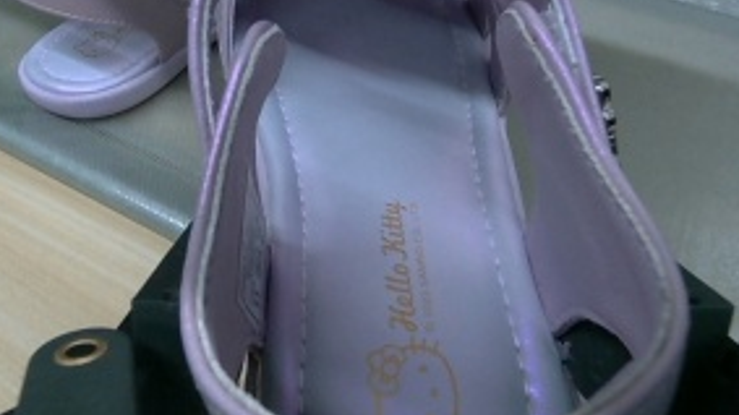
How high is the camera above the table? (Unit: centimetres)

16 cm

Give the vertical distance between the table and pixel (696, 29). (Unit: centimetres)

0 cm

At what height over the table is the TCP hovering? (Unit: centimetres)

6 cm

